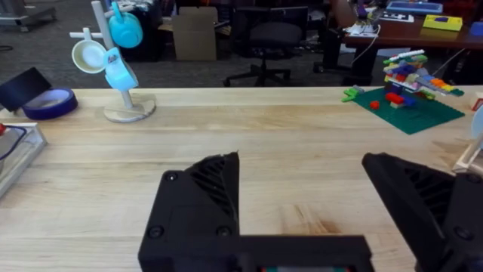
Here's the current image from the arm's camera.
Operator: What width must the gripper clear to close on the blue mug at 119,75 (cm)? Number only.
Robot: 4.7
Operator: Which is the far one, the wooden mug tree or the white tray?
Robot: wooden mug tree
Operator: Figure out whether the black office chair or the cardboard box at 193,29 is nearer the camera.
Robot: black office chair
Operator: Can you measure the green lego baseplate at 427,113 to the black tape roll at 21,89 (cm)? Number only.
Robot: 80.9
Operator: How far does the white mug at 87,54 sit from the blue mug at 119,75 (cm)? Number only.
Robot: 8.4
